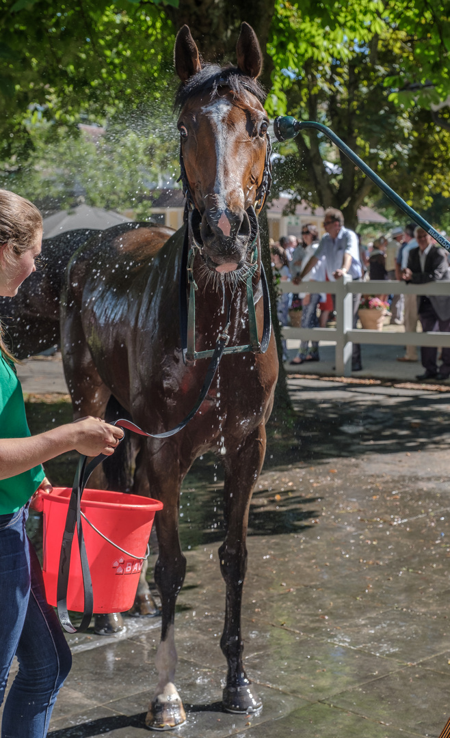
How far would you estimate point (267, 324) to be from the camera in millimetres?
3664

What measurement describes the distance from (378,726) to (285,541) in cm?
250

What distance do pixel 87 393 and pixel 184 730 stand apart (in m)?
2.32

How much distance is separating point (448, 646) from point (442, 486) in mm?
3241

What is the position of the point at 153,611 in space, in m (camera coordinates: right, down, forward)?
(-0.41, 1.40, 4.69)

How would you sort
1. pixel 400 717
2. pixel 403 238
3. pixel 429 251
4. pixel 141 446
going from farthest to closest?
pixel 403 238 → pixel 429 251 → pixel 141 446 → pixel 400 717

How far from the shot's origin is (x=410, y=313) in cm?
1429

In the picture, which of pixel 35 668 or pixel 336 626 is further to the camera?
pixel 336 626

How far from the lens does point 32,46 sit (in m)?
10.2

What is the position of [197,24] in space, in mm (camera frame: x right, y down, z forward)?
(-264, -3363, 7922)

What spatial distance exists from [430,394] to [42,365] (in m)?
8.60

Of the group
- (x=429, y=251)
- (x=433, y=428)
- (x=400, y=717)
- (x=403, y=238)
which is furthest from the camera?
(x=403, y=238)

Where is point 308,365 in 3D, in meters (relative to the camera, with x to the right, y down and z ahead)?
(1.54, -0.07, 15.02)

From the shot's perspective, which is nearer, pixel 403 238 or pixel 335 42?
pixel 335 42

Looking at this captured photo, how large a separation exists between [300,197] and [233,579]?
2282 cm

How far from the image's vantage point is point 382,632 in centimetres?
432

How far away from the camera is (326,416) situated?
10.3 meters

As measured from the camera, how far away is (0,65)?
1093 cm

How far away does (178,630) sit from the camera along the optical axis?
4.41 m

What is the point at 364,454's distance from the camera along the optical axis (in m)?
8.43

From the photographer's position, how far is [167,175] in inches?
899

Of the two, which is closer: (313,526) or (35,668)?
(35,668)

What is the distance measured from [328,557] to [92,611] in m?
3.04
